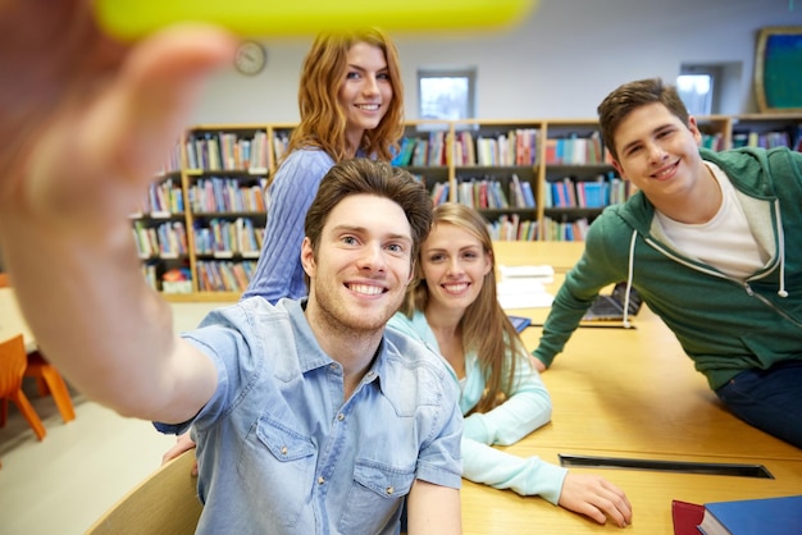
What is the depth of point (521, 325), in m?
1.932
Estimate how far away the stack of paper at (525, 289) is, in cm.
243.8
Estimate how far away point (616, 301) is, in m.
2.090
